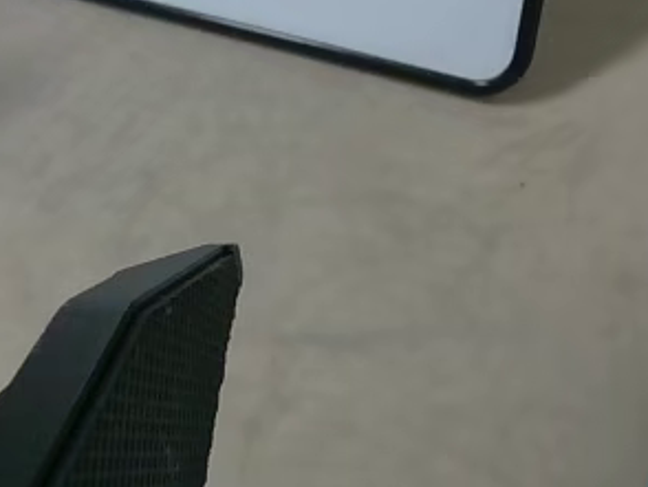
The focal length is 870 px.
Could you estimate how far the surface at column 320, row 477 is from the camera?
[1] 18cm
[2] 8cm
Answer: [1]
Could you estimate how far the surface at column 589, row 56 is from the camera?
[1] 43cm
[2] 23cm
[3] 84cm
Answer: [2]
Could you estimate how far the surface at column 181, row 7 is from the camera?
[1] 105cm
[2] 25cm
[3] 52cm
[4] 13cm
Answer: [2]
Could you estimate how far the surface at column 120, row 258 is from the camera?
[1] 31cm
[2] 15cm
[3] 44cm
[4] 22cm
Answer: [4]
Could you estimate how far the surface at column 525, row 472 is from the camera?
[1] 30cm
[2] 17cm
Answer: [2]
Could you estimate how far the surface at column 585, row 254 is from the camera?
[1] 20cm
[2] 40cm
Answer: [1]
